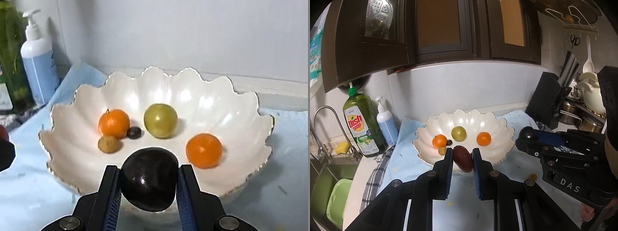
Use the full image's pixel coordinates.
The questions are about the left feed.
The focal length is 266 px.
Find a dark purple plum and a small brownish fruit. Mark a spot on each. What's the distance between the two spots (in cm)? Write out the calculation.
Dark purple plum: pixel (150, 178), depth ≈ 10.8 cm
Small brownish fruit: pixel (109, 144), depth ≈ 35.1 cm
Difference in the image plane ≈ 5.9 cm
Depth difference = 35.1 - 10.8 = 24.3 cm
Straight-line distance = √(difference in the image plane² + depth difference²) = √(5.9² + 24.3²) = 25.0 cm
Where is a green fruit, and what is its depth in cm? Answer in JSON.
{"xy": [160, 119], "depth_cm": 36.1}
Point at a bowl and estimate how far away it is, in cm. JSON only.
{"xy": [248, 114], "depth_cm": 34.3}
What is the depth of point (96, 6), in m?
0.436
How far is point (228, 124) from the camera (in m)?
0.367
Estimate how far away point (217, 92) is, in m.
0.399
